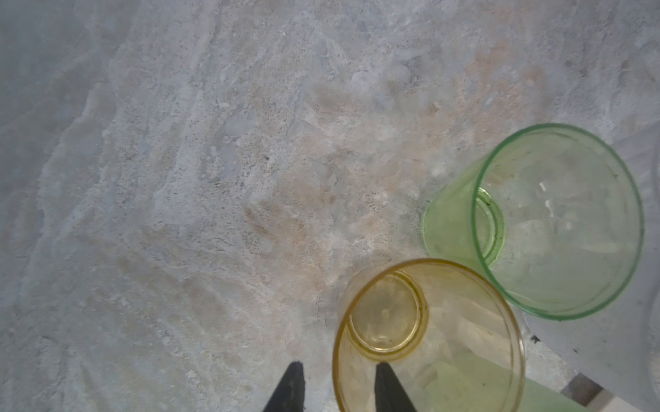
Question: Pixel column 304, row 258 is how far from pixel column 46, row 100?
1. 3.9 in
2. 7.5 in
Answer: 2.

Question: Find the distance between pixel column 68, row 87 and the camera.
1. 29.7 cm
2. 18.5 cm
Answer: 2.

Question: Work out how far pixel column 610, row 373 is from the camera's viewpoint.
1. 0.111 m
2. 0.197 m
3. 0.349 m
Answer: 1.

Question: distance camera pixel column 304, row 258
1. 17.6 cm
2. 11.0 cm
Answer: 1.

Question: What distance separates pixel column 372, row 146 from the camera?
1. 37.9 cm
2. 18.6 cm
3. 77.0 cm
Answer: 2.

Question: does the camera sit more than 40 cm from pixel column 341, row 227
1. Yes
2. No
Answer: 2.

